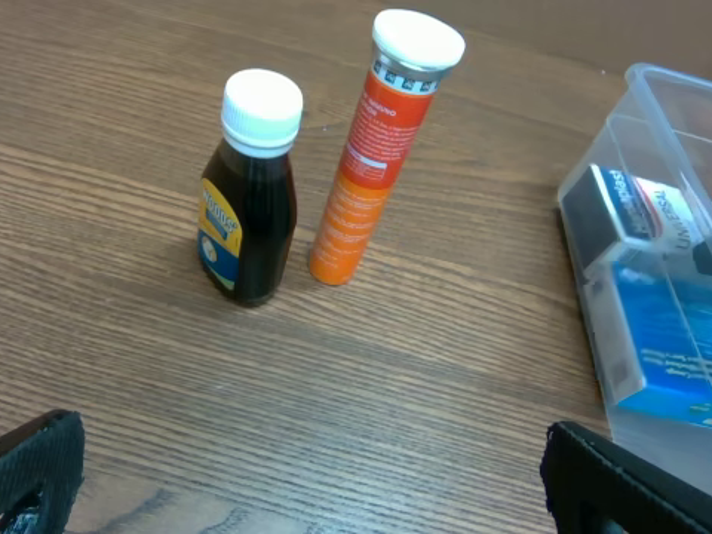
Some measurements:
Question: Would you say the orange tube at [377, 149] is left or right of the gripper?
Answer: Confirmed: right.

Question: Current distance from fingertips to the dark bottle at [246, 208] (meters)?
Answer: 0.124 meters from the fingertips.

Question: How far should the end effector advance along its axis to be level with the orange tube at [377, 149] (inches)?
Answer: It's 5.1 inches.

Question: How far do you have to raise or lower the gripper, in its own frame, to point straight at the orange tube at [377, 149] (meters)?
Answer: It's 0.029 meters up in the gripper's frame.

